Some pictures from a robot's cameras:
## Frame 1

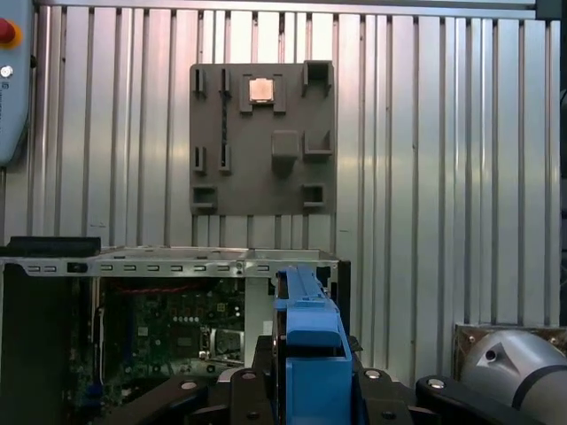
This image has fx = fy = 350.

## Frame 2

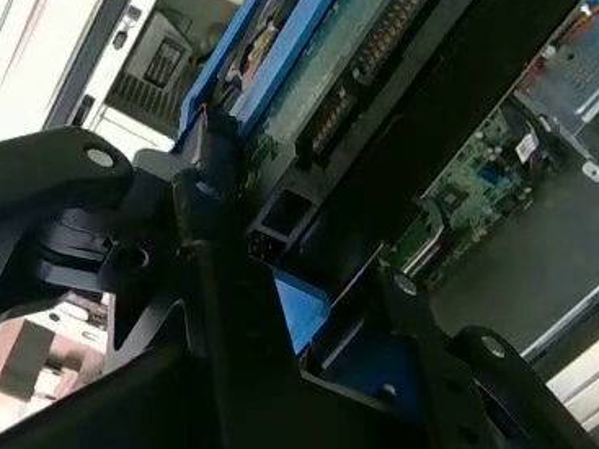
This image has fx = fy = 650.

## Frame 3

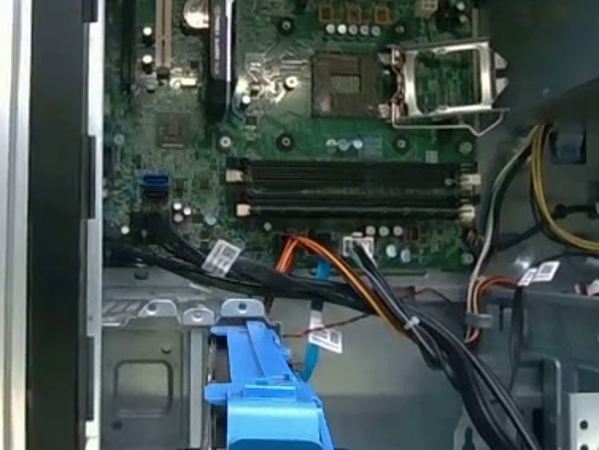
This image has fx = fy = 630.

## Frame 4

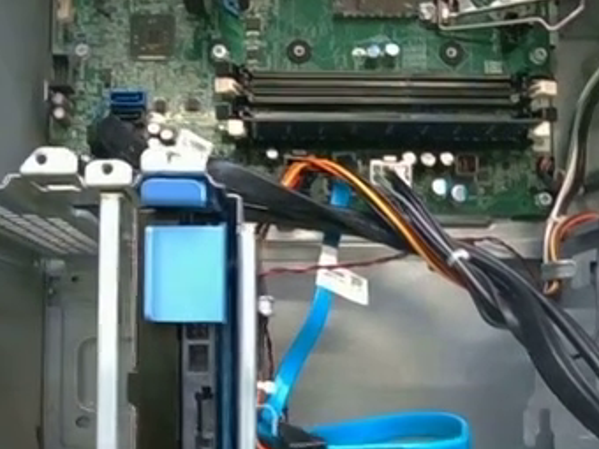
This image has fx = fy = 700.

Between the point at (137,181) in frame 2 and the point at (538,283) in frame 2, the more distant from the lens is the point at (538,283) in frame 2.
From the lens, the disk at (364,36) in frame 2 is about 11.4 centimeters away.
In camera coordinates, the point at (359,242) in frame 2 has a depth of 12.8 centimeters.
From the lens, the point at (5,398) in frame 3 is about 37.7 centimeters away.
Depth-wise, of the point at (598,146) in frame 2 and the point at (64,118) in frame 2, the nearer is the point at (64,118) in frame 2.
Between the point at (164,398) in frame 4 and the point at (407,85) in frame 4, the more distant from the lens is the point at (407,85) in frame 4.
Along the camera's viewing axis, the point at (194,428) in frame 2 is 7.5 centimeters out.
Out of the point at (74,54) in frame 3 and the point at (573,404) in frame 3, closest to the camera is the point at (74,54) in frame 3.
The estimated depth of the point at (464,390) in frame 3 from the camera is 32.8 centimeters.
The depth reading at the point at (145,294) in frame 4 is 19.2 centimeters.
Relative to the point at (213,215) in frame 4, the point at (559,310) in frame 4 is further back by 6.1 centimeters.
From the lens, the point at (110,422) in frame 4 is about 18.3 centimeters away.
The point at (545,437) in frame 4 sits 28.8 centimeters from the camera.
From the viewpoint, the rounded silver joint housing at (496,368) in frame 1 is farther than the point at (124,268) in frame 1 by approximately 12.6 centimeters.
